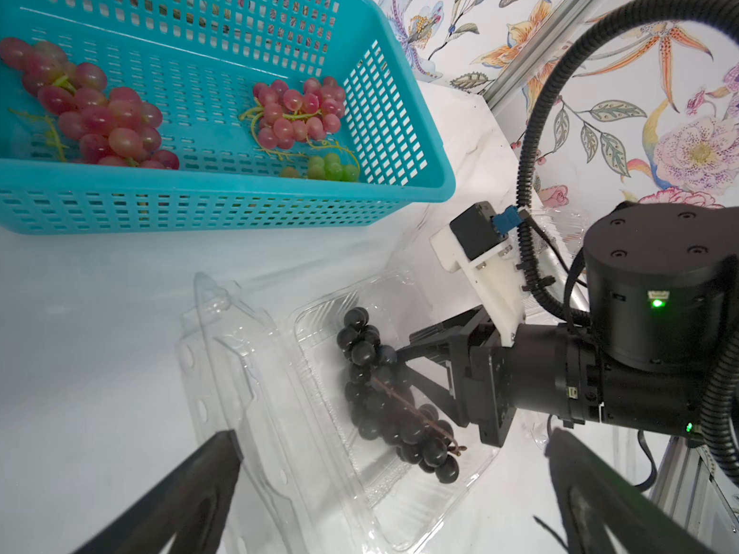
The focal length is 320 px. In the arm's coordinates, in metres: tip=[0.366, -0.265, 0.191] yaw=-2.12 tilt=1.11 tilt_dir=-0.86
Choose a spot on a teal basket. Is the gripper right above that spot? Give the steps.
Teal basket: pixel (189, 47)
Where the gripper would land: (261, 467)
Gap right in the image ≈ -0.148 m
Gap up in the image ≈ 0.339 m
Image right, in the arm's axes = (cos(yaw), sin(yaw)) = (cos(-2.12), sin(-2.12)) = (-0.522, -0.853)
Image up, in the arm's axes = (-sin(yaw), cos(yaw)) = (0.853, -0.522)
Move = gap right × image right + gap up × image up = -0.148 × (-0.522, -0.853) + 0.339 × (0.853, -0.522) = (0.366, -0.051) m
New position = tip + move = (0.366, -0.265) + (0.366, -0.051) = (0.732, -0.316) m
Length of the move = √(0.366² + (-0.051)²) = 0.370 m
Lined up (within 0.02 m)? 0.370 ≥ 0.02, so no
